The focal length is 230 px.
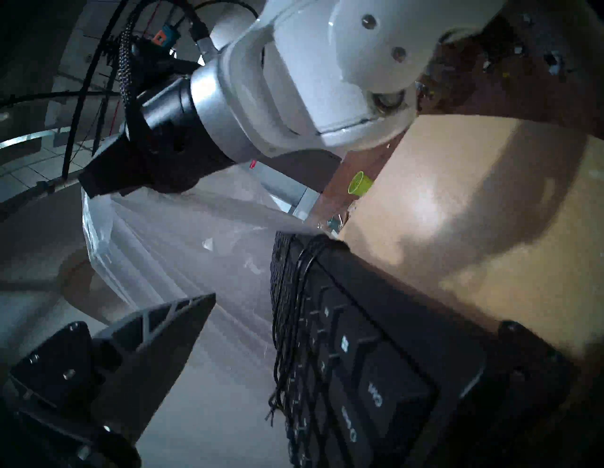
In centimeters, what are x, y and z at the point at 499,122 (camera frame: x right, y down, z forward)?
(30.5, -16.7, 28.7)

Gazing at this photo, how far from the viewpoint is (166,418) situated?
1040 mm

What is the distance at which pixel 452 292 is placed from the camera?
0.267 meters

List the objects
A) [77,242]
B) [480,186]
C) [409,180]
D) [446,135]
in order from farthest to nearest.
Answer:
1. [77,242]
2. [409,180]
3. [446,135]
4. [480,186]

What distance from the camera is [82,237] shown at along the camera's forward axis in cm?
167.8

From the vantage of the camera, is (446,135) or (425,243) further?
(446,135)

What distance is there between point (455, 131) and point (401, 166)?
14.9 centimetres

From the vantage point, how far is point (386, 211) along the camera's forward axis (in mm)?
500

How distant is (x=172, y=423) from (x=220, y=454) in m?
0.315

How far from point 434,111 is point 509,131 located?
2.252m

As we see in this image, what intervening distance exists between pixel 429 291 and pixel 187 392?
4.800ft

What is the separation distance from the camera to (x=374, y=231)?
1.675ft

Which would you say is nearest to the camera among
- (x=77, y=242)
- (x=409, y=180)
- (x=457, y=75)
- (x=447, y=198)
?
(x=447, y=198)

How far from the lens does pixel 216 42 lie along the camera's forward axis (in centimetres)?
333.5

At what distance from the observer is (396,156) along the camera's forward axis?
564 millimetres

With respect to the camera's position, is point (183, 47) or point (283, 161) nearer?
point (283, 161)

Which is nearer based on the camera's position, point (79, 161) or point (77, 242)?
point (77, 242)

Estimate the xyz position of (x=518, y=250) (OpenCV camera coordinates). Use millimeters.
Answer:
(235, 19, 205)

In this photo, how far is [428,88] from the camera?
193.4 centimetres

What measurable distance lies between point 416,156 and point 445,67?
8.362 feet

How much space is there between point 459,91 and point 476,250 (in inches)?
88.87

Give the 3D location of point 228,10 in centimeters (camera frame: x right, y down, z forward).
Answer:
(-112.9, -365.5, 311.5)

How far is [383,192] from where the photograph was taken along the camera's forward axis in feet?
1.804
